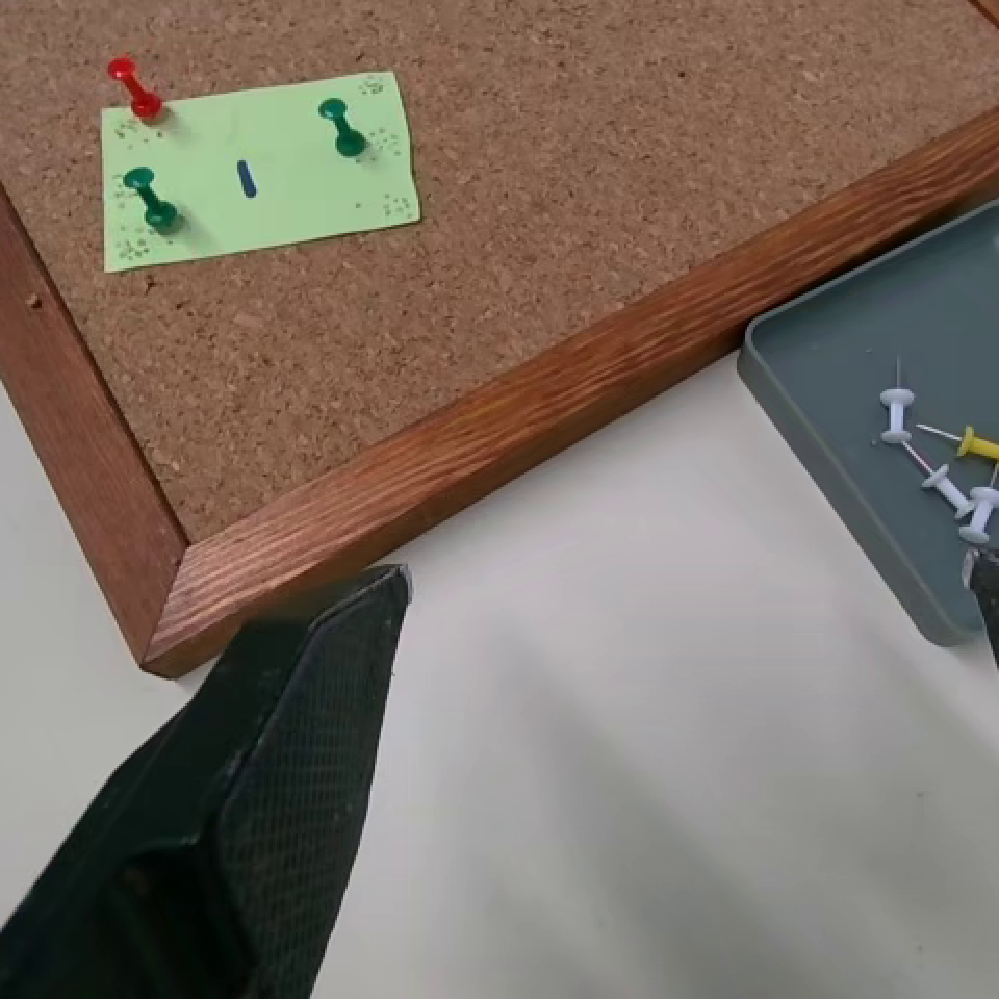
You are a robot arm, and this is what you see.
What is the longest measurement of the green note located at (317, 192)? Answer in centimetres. Approximately 7.5 cm.
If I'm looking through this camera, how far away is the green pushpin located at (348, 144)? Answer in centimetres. Depth: 21.0 cm.
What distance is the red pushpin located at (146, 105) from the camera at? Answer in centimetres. About 20.6 cm from the camera.
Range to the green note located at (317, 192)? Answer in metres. Depth: 0.207 m.
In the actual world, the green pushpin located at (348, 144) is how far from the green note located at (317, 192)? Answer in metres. They're about 0.016 m apart.
